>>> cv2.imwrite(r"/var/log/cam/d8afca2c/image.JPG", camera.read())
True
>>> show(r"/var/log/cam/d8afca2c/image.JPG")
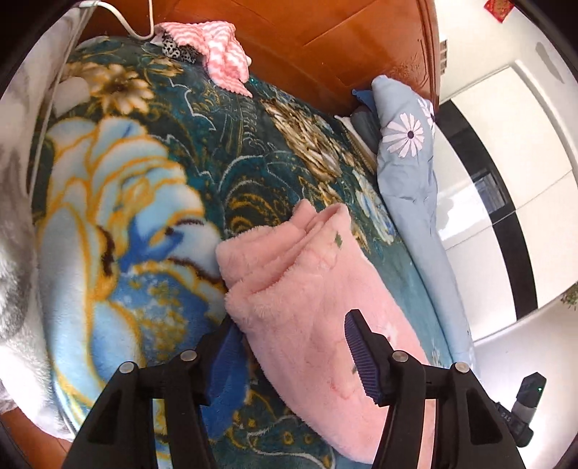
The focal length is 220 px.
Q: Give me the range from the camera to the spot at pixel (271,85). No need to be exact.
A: 15 inches
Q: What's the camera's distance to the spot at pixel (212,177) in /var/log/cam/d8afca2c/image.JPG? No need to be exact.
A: 6 inches
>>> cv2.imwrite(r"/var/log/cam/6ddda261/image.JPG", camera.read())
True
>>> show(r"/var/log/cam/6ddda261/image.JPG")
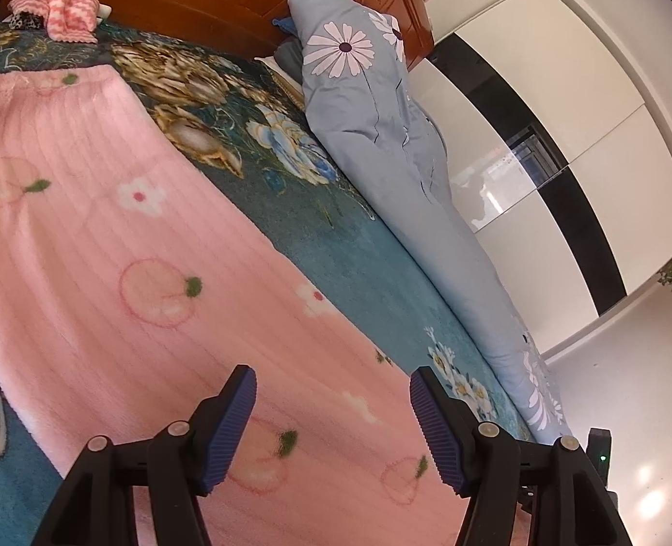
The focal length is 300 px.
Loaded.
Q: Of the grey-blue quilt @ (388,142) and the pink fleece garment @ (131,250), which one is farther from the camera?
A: the grey-blue quilt
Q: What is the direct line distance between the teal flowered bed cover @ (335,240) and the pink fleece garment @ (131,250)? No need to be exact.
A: 10 inches
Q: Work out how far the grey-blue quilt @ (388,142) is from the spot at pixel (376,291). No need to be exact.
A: 18 inches
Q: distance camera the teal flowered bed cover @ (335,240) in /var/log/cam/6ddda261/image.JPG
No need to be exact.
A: 14 inches
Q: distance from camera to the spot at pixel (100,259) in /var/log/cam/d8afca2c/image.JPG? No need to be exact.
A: 3 inches
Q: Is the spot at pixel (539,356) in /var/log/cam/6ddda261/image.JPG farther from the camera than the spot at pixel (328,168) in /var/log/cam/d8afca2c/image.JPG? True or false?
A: true
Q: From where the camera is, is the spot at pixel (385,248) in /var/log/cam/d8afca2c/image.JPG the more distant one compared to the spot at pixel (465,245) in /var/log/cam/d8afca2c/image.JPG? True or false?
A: false
